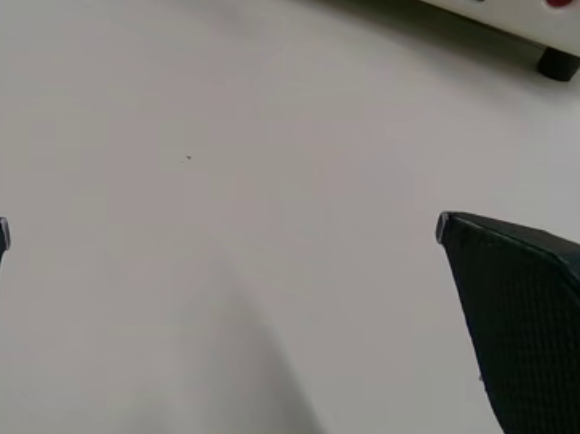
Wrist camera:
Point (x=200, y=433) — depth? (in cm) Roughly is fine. about 13 cm
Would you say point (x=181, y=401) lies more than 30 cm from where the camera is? no
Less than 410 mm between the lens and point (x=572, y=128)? yes
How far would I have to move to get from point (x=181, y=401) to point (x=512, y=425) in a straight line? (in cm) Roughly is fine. about 7 cm
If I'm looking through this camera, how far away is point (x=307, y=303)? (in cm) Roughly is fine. about 16 cm
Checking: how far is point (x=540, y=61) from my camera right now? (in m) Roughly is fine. about 0.33 m
